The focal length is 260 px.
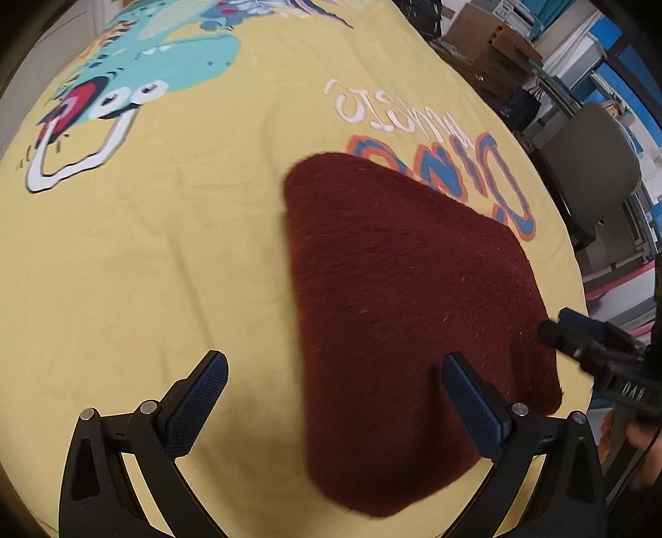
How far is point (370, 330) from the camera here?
5.41 inches

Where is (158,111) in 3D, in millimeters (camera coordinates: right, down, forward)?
(-235, -227, 225)

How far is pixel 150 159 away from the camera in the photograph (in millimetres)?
205

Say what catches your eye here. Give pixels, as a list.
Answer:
- grey chair (587,165)

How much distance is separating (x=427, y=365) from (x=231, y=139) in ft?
0.928

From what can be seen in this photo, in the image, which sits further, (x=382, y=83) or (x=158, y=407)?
(x=382, y=83)

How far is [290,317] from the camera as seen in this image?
19.9 centimetres

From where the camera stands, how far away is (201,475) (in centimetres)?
14.0

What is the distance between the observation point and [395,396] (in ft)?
0.414

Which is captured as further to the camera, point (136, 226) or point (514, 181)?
point (514, 181)

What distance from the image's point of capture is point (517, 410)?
0.062m

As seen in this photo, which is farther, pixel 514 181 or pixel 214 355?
pixel 514 181

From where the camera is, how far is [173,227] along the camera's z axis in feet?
0.638

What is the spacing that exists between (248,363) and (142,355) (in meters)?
0.092

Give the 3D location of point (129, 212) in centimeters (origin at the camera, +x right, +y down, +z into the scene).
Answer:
(-20.1, -6.7, 18.5)

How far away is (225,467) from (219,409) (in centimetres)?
5.2

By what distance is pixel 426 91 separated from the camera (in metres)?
0.404

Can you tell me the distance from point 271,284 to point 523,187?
1.638ft
